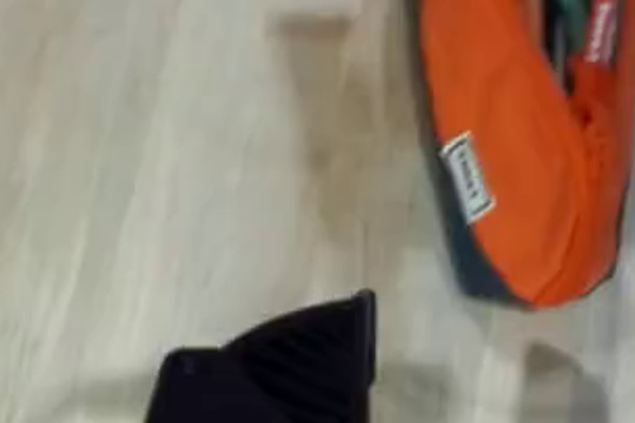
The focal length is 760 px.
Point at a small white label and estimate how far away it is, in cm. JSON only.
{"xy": [459, 154], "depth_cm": 34.2}
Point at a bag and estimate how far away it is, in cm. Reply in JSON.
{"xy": [530, 123], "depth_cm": 30.1}
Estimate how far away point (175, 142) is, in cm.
37.5
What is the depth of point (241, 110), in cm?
38.2
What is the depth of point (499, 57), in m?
0.304
